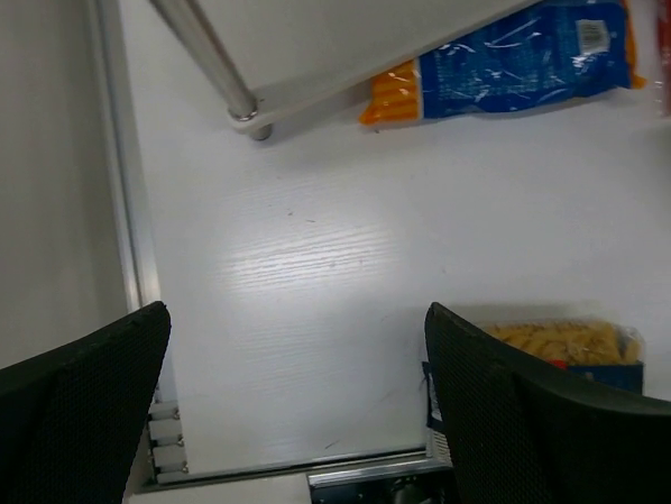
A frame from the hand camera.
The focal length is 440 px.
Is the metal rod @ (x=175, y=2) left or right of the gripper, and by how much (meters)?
left: 0.071m

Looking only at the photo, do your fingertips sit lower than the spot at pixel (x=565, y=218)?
yes

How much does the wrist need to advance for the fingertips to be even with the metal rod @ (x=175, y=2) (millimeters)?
182mm

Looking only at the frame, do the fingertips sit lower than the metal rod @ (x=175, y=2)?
yes

